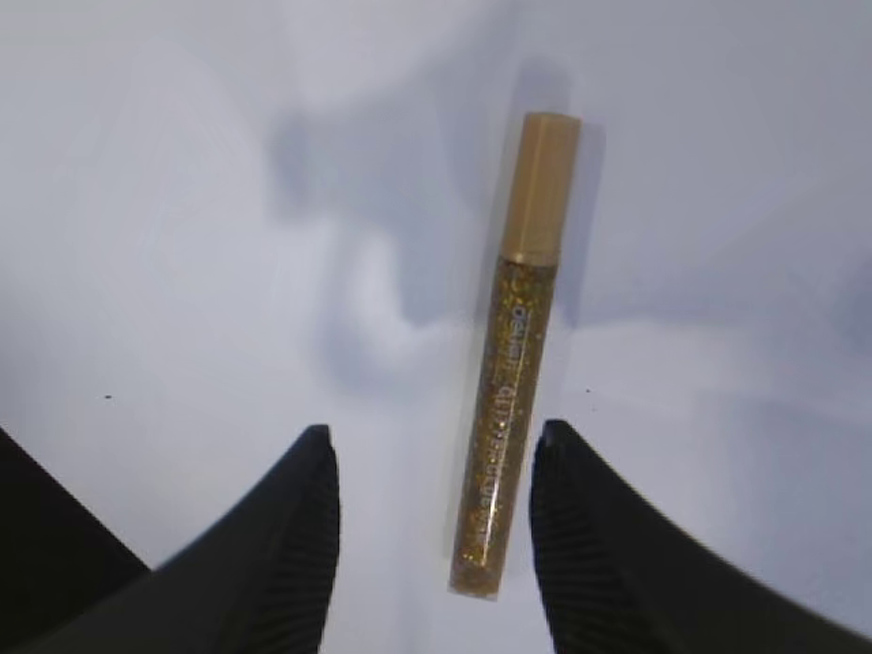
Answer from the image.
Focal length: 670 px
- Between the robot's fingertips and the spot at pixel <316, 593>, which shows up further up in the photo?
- In the photo, the robot's fingertips appear further up.
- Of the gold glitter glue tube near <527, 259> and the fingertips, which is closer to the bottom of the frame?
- The fingertips are closer to the bottom edge than the gold glitter glue tube near <527, 259>.
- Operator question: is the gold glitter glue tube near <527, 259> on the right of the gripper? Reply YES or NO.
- YES
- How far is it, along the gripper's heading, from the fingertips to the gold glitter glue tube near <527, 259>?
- Moving straight along its axis, the tool tip reaches the level of the gold glitter glue tube near <527, 259> after 41 mm.
